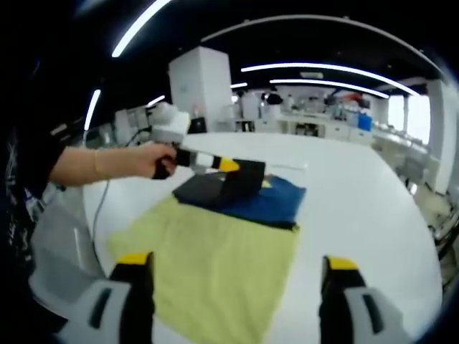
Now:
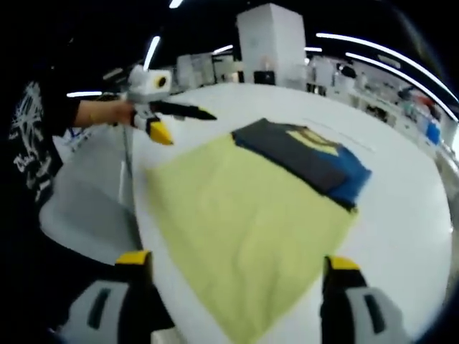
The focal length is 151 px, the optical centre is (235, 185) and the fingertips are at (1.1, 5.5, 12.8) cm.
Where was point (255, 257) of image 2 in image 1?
[222, 293]
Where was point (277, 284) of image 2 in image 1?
[249, 308]
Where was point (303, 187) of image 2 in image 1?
[246, 224]
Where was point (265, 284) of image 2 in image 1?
[238, 312]
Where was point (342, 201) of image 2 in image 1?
[283, 223]
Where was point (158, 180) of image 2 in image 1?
[119, 247]
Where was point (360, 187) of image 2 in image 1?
[297, 206]
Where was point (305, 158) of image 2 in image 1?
[242, 199]
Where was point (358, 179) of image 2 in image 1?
[293, 200]
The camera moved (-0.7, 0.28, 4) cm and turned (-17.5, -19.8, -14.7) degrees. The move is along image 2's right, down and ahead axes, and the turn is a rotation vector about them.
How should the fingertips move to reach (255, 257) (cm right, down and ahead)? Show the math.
Same point in image 1: (222, 293)
Lens distortion: too large to triangulate
Depth ≈ 16.4 cm
Right of the camera ≈ 2.4 cm
Down from the camera ≈ 8.6 cm
Offset = (right, down, depth) − fingertips = (2.4, 8.6, 16.4) − (1.1, 5.5, 12.8) = (1.3, 3.1, 3.6) cm
Between the fingers? no
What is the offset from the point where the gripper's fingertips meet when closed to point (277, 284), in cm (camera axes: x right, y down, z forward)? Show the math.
Same point in image 1: (249, 308)
Lens distortion: too large to triangulate
Depth ≈ 13.7 cm
Right of the camera ≈ 4.6 cm
Down from the camera ≈ 10.9 cm
Offset = (right, down, depth) − fingertips = (4.6, 10.9, 13.7) − (1.1, 5.5, 12.8) = (3.5, 5.4, 0.9) cm
Between the fingers? no
